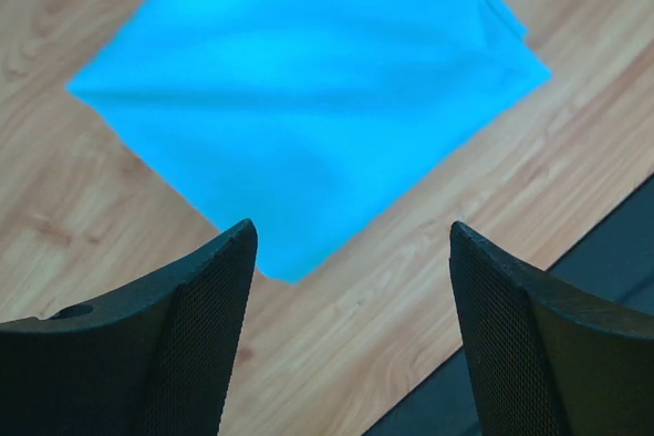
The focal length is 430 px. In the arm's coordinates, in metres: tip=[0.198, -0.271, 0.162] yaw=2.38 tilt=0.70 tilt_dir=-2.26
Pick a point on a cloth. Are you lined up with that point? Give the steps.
Cloth: pixel (323, 51)
Going straight down, the gripper lands at: (365, 176)
Error right in the image ≈ -0.026 m
Error up in the image ≈ 0.077 m
Image right, in the arm's axes = (cos(yaw), sin(yaw)) = (cos(2.38), sin(2.38)) = (-0.724, 0.690)
Image up, in the arm's axes = (-sin(yaw), cos(yaw)) = (-0.690, -0.724)
Move = error right * image right + error up * image up = -0.026 * (-0.724, 0.690) + 0.077 * (-0.690, -0.724) = (-0.034, -0.074) m
Goal = tip + move = (0.198, -0.271) + (-0.034, -0.074) = (0.164, -0.345) m
Length of the move = sqrt((-0.034)^2 + (-0.074)^2) = 0.081 m
Lined up (within 0.02 m)? 0.081 >= 0.02, so no
